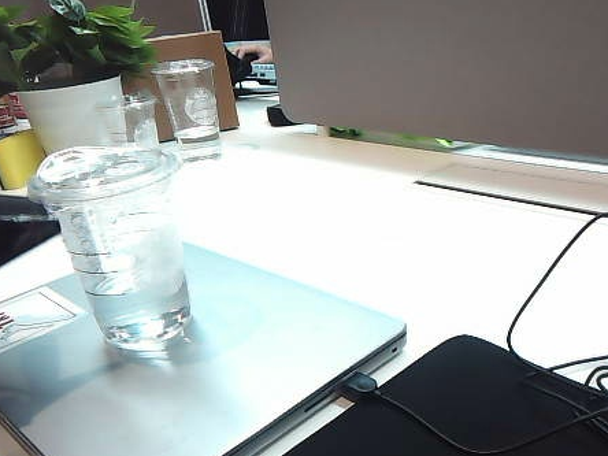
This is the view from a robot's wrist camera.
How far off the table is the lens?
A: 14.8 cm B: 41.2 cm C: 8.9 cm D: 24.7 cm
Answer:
D: 24.7 cm
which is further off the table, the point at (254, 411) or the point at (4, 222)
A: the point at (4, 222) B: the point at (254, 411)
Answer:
A: the point at (4, 222)
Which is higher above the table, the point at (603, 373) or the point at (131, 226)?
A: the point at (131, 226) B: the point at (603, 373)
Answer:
A: the point at (131, 226)
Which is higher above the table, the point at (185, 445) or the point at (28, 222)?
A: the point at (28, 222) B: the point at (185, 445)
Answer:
A: the point at (28, 222)
